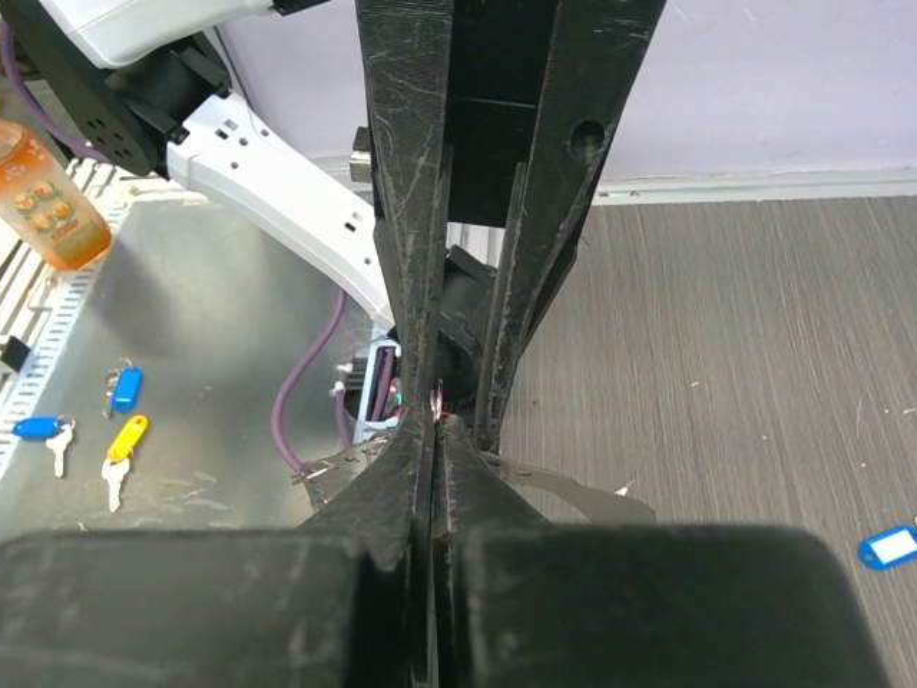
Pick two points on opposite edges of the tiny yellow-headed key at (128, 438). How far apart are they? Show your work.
True size ~ 4.8 cm
Opposite edges: (114, 461), (144, 415)
Size in the image = sqrt((144 - 114)**2 + (461 - 415)**2) = 55 px
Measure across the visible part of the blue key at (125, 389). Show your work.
True size ~ 4.6 cm
Opposite edges: (121, 411), (131, 366)
Size in the image = sqrt((131 - 121)**2 + (411 - 366)**2) = 46 px
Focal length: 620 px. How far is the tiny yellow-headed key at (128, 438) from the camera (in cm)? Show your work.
Depth = focal length * true size / size in the image = 620 * 4.8 / 55 = 54.1 cm
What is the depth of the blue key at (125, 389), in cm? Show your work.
Depth = focal length * true size / size in the image = 620 * 4.6 / 46 = 62.0 cm
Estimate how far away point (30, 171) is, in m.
0.608
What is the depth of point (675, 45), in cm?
59.9
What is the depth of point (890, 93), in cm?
62.2
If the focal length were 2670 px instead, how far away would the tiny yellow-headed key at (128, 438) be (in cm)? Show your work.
Depth = focal length * true size / size in the image = 2670 * 4.8 / 55 = 233.0 cm
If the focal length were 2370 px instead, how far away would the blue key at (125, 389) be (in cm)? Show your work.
Depth = focal length * true size / size in the image = 2370 * 4.6 / 46 = 237.0 cm
